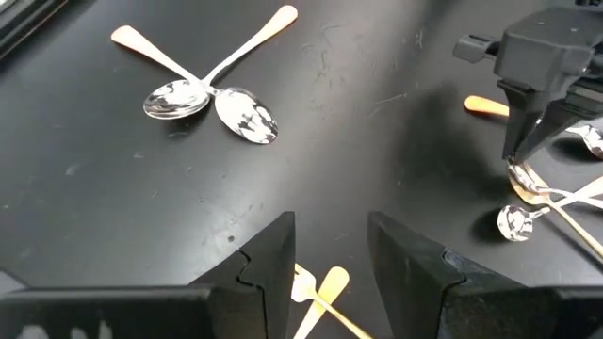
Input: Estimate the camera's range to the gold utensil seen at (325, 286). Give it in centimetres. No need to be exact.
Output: 26 centimetres
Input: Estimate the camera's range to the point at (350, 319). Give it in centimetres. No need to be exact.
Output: 25 centimetres
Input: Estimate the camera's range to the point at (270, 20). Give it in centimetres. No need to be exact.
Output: 34 centimetres
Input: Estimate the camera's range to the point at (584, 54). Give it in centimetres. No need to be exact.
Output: 18 centimetres
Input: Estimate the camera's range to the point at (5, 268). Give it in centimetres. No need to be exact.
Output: 24 centimetres
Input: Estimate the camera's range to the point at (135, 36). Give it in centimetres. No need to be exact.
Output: 31 centimetres
